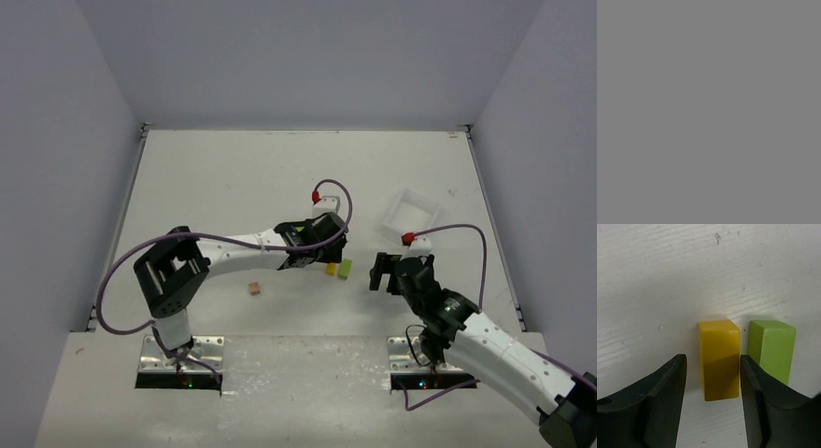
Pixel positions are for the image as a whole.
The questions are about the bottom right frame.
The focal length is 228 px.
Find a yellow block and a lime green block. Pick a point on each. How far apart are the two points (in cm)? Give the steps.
Yellow block: at (719, 360), depth ≈ 13.6 cm
Lime green block: at (771, 350), depth ≈ 15.3 cm
Gap across the image ≈ 3.5 cm
Depth gap = 15.3 - 13.6 = 1.7 cm
Straight-line distance = √(gap across the image² + depth gap²) = √(3.5² + 1.7²) = 3.9 cm
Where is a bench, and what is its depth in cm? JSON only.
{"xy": [708, 261], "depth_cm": 15.3}
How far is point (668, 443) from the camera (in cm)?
9.6
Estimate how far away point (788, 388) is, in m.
0.088
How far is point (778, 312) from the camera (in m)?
0.174
